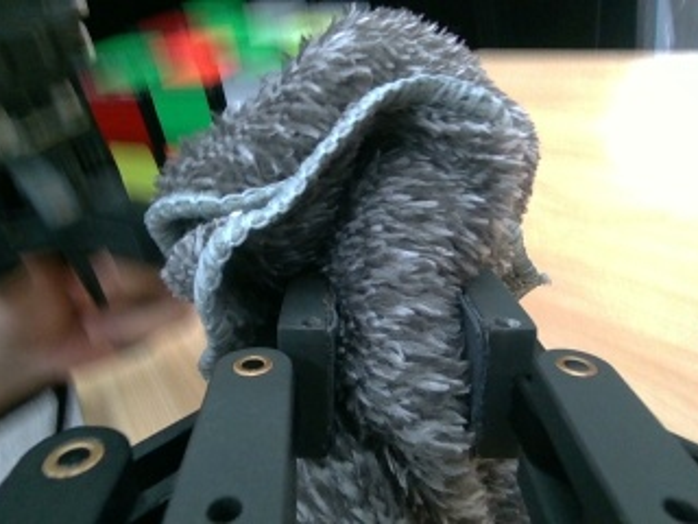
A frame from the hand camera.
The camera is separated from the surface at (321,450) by 0.075 meters.
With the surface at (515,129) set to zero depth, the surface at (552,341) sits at 0.162 meters.
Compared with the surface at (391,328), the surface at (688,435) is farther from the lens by 0.110 meters.
